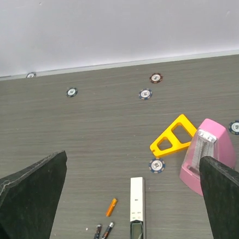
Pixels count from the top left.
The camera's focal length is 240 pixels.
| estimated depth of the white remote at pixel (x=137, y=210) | 520 mm. |
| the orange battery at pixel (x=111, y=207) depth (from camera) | 554 mm. |
